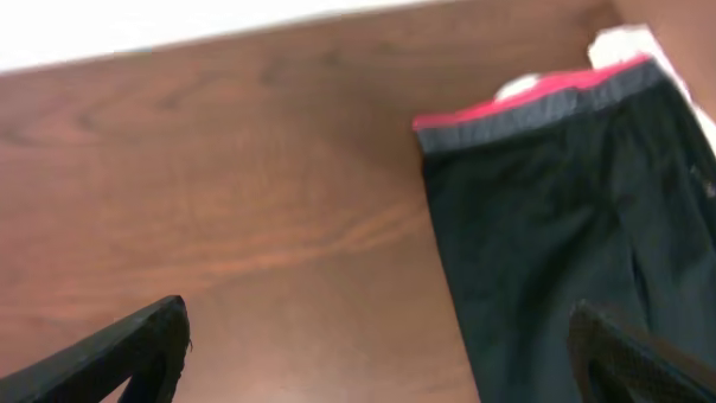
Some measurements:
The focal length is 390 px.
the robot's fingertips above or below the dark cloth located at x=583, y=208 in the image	below
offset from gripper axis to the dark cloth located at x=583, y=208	9.7 inches to the right and 5.6 inches down
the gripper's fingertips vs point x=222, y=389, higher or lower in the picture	higher
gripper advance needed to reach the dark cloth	13.3 inches
